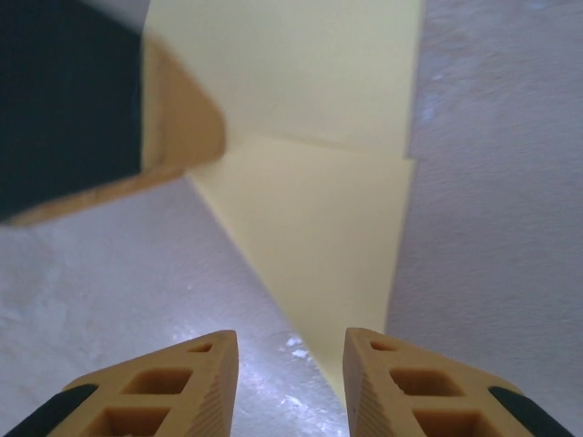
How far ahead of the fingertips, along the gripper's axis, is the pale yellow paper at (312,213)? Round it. 0.05 m along the approach axis.
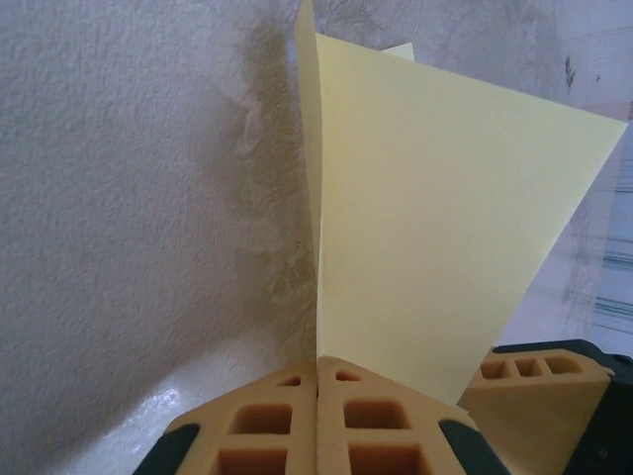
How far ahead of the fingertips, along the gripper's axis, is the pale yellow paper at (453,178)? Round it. 0.04 m along the approach axis.
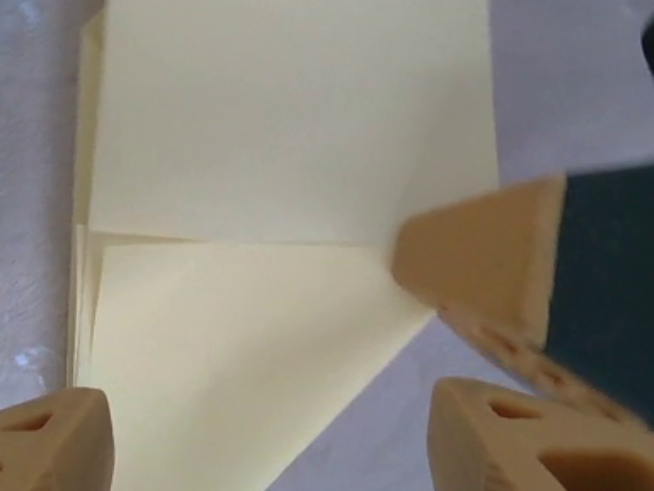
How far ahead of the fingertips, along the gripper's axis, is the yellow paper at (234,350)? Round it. 0.05 m along the approach axis.
